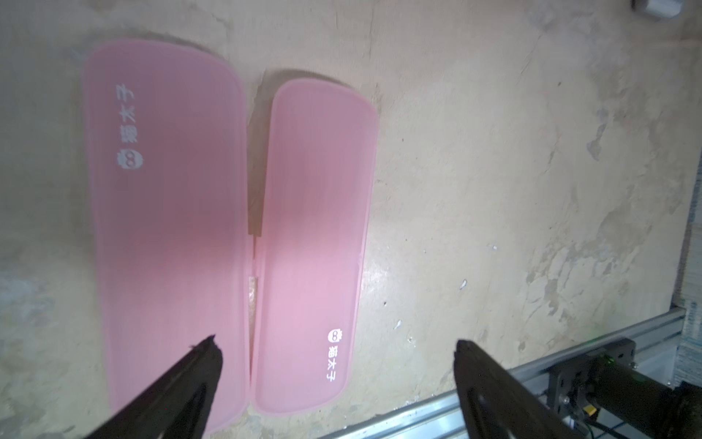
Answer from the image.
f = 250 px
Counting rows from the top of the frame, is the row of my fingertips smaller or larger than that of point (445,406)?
smaller
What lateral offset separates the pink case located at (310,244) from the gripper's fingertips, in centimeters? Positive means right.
-2.1
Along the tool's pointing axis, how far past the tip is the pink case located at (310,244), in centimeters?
7.8
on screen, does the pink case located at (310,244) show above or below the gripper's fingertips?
above
